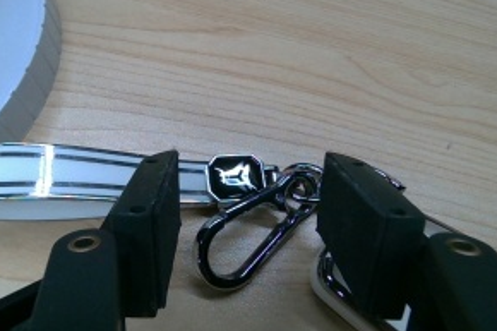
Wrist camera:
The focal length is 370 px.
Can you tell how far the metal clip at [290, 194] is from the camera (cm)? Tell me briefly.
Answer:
Along the camera's viewing axis, the metal clip at [290, 194] is 11.6 centimetres out.
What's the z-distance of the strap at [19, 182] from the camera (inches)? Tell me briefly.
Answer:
Relative to the camera, the strap at [19, 182] sits at a depth of 3.8 inches.
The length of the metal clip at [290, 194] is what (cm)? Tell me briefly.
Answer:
Along its longest axis, the metal clip at [290, 194] measures 4.7 centimetres.
